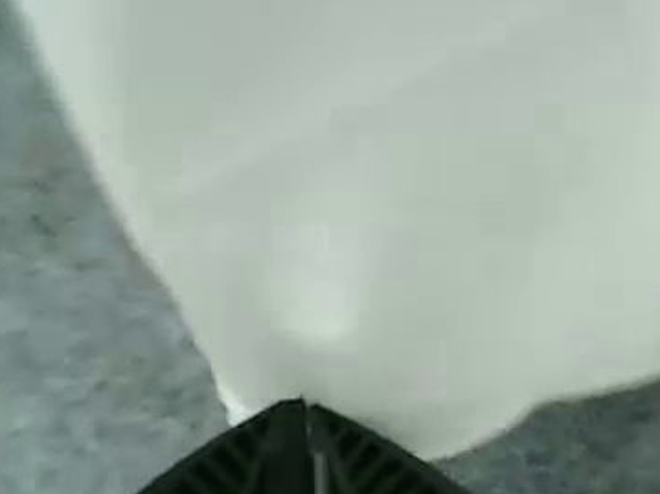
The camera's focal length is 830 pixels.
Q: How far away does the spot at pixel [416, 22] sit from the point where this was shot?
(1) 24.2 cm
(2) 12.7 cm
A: 2
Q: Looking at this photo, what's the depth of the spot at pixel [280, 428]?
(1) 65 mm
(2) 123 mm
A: 2
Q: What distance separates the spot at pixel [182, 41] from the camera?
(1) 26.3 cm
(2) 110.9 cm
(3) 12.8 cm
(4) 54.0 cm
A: 3
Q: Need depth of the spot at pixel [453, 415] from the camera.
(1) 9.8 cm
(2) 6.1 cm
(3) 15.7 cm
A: 3
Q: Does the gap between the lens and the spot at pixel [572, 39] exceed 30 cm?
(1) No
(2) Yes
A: 1
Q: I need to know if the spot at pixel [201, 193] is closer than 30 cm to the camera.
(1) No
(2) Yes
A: 2
